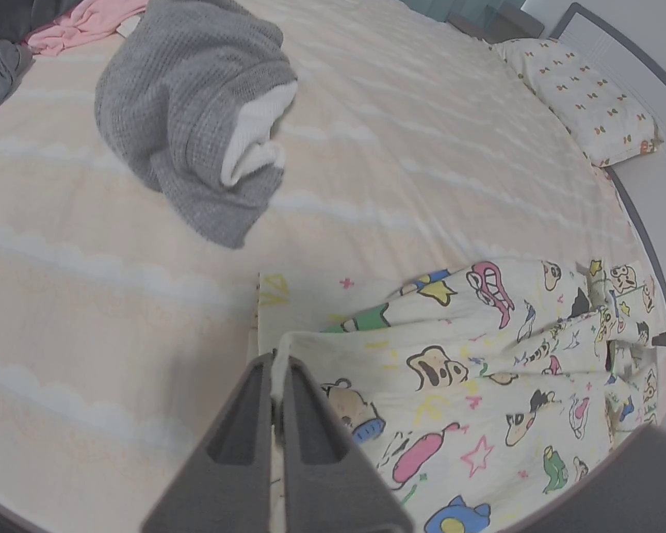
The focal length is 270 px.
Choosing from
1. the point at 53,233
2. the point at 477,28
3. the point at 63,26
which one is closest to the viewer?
the point at 53,233

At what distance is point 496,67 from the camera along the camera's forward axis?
0.677 metres

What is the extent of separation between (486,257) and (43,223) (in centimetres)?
33.8

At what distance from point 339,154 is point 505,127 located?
0.391m

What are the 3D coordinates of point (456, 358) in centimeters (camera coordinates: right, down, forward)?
(6.7, 5.0, 14.1)

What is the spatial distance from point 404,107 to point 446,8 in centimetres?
143.6

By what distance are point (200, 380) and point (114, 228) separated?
0.104 m

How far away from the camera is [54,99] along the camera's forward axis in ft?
0.425

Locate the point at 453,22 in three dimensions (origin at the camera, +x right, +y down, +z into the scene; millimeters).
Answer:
(719, -1225, 1034)

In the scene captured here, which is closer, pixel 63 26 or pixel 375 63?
pixel 63 26

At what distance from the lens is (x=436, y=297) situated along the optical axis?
5.86 inches

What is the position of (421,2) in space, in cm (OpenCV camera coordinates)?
(53.3, -127.5, 95.0)

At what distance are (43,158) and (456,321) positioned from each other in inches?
11.83

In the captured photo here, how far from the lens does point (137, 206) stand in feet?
0.453

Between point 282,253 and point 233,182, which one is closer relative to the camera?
point 233,182

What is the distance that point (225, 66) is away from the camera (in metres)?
0.121

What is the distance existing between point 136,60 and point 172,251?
0.115m

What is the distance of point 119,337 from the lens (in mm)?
110

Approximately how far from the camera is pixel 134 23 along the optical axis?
17.8cm

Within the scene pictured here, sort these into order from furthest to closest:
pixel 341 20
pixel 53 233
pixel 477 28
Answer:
pixel 477 28, pixel 341 20, pixel 53 233

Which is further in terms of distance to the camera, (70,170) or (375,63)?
(375,63)

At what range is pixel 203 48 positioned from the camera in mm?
113

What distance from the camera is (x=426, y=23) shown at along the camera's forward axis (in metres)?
0.666
